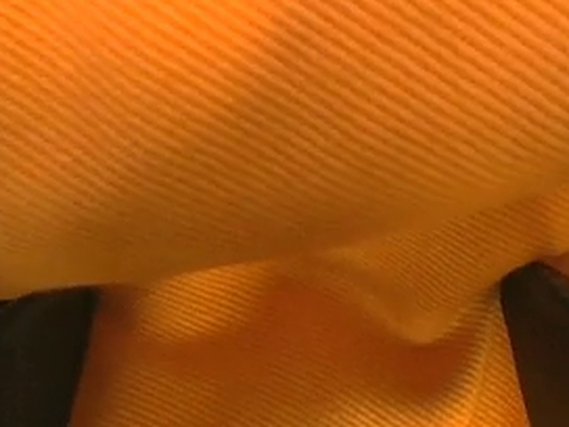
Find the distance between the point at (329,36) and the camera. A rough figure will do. 8cm
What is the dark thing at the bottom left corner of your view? It looks like one of my gripper's fingers.
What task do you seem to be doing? Handling or picking up some cloth
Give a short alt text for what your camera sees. Close-up of folded orange ribbed fabric between dark gripper fingers
